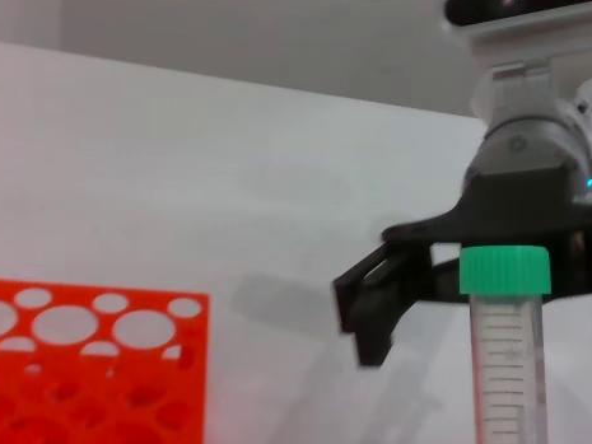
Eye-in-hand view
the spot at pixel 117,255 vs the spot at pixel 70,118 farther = spot at pixel 70,118
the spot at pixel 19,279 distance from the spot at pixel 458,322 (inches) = 11
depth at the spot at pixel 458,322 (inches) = 21
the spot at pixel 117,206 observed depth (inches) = 23
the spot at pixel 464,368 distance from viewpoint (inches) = 19
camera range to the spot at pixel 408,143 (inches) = 30
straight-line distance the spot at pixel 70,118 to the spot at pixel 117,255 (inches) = 8
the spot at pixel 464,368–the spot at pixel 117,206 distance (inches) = 11
